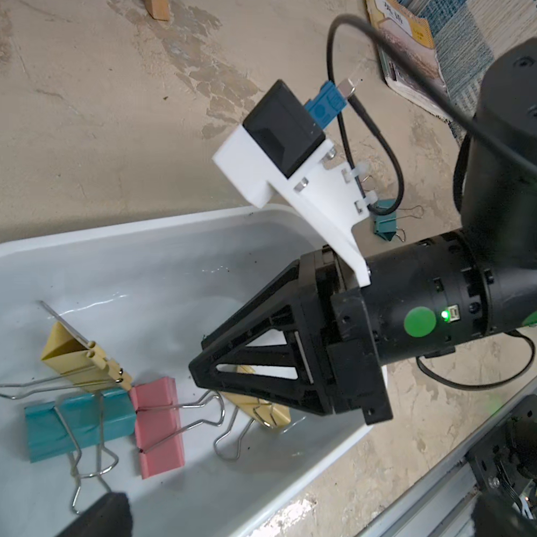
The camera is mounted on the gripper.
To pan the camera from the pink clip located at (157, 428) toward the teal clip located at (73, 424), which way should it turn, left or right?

left

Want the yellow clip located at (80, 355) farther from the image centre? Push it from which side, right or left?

right

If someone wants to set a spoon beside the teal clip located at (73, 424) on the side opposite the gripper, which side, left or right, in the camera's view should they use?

left

